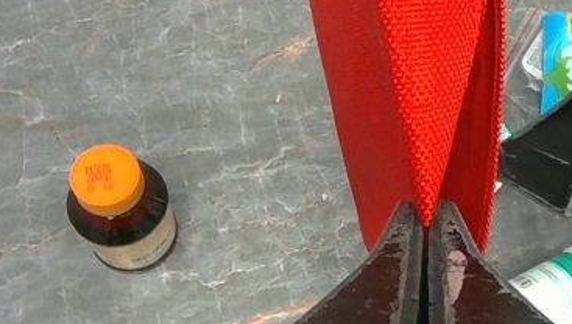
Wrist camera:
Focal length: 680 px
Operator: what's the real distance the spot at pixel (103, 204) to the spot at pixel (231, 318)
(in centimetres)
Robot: 11
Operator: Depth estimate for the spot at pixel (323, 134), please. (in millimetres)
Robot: 434
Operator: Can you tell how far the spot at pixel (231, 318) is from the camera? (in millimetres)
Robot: 391
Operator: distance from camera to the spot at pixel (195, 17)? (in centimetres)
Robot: 46
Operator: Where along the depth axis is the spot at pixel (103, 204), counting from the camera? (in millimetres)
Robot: 312
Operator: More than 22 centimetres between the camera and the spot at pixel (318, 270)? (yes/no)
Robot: yes
